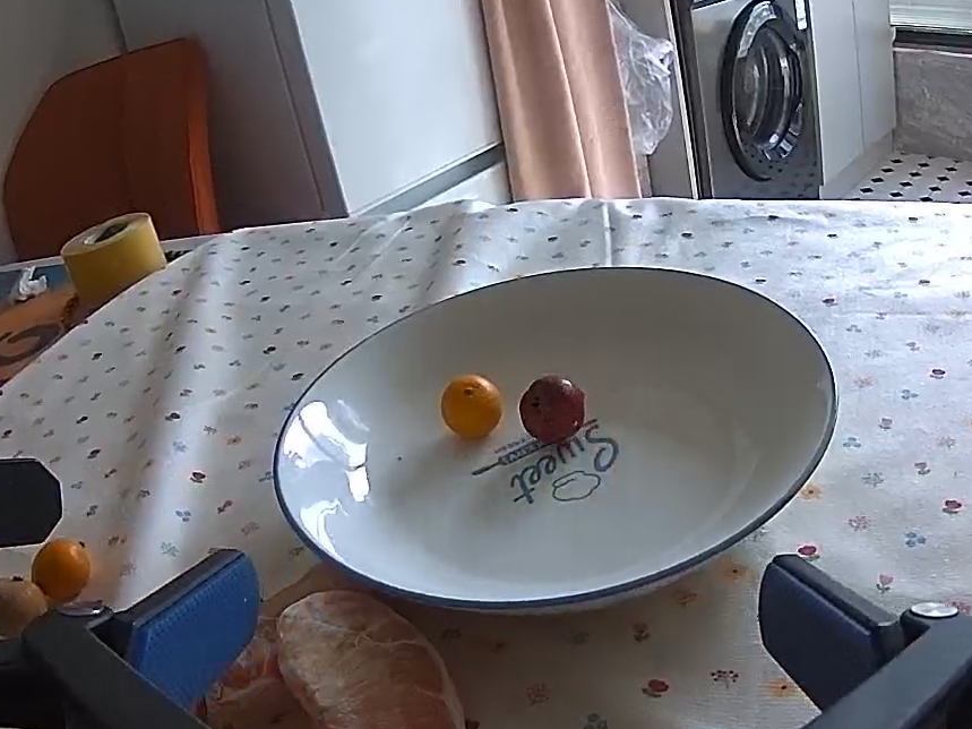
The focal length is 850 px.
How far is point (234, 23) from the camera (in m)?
1.08
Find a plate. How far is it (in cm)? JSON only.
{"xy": [707, 336], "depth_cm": 34.6}
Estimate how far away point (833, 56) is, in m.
2.14
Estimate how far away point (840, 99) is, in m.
2.21
